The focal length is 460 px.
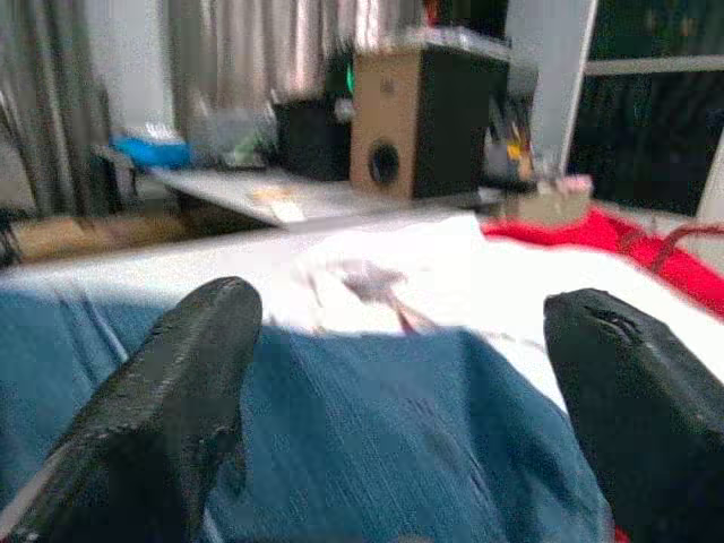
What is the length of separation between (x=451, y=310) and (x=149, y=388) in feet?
1.06

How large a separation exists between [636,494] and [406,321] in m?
0.32

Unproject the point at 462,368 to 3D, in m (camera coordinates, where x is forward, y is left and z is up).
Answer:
(0.192, -0.041, -0.041)

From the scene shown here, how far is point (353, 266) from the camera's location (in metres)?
0.43

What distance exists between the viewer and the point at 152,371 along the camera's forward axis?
0.210 feet

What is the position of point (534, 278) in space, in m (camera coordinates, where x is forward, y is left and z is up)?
(0.376, -0.140, -0.006)

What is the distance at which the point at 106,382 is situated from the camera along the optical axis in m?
0.06

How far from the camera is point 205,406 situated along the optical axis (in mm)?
71

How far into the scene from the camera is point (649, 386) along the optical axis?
67 millimetres

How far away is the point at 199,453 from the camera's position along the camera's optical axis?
0.07 m

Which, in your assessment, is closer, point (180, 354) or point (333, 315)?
point (180, 354)

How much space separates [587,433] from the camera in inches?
3.26

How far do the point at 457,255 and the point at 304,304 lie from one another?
14.4 cm

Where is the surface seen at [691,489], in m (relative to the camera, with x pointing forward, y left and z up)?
(0.060, -0.043, -0.029)

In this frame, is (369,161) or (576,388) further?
(369,161)

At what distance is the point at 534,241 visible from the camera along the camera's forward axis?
0.48 metres

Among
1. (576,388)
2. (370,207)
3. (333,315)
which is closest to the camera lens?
(576,388)

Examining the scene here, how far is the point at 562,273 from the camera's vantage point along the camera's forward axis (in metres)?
0.37

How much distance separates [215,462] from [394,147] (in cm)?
101.0

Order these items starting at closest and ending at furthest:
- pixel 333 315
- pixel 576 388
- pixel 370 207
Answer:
pixel 576 388, pixel 333 315, pixel 370 207

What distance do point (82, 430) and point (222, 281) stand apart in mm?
42

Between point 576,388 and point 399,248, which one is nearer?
point 576,388

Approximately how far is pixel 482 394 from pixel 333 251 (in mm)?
263
